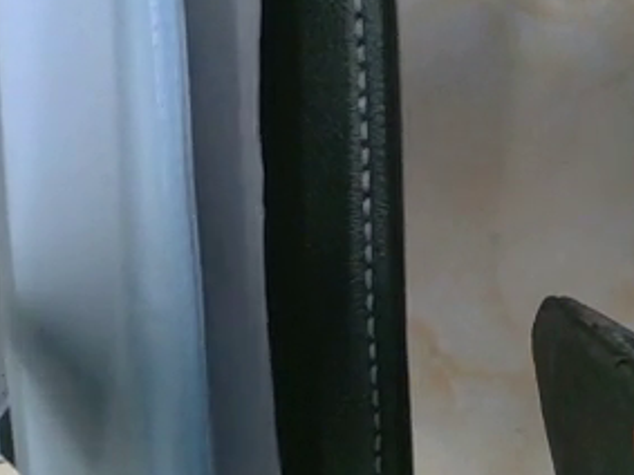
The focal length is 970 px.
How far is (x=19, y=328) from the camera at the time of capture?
145 millimetres

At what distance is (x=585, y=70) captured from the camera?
7.34 inches

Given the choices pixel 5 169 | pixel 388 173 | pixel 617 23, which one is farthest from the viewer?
pixel 617 23

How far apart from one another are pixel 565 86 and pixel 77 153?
104 mm

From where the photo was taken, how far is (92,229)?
0.122 meters

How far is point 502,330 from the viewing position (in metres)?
0.192

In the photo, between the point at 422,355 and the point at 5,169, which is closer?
the point at 5,169

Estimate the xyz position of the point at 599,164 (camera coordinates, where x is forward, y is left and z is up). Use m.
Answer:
(0.184, -0.053, 0.014)

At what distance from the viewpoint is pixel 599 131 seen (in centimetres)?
18.4

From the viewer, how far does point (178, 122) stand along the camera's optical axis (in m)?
0.108

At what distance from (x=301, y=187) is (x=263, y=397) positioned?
0.091 feet

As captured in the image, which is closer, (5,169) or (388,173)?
(388,173)

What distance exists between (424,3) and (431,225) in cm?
4.8

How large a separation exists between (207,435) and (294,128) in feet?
0.131

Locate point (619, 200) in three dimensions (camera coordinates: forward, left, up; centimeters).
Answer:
(18.1, -5.6, 0.7)

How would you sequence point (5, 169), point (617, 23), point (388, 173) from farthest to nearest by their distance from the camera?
point (617, 23), point (5, 169), point (388, 173)

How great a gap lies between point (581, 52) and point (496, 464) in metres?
0.081

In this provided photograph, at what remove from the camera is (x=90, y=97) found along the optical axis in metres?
0.117

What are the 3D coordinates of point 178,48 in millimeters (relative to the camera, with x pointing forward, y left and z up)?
(105, 15, 21)

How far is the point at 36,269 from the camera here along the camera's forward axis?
0.136 meters

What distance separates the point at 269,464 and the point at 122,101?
1.91 inches

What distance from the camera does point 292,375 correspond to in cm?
11.7
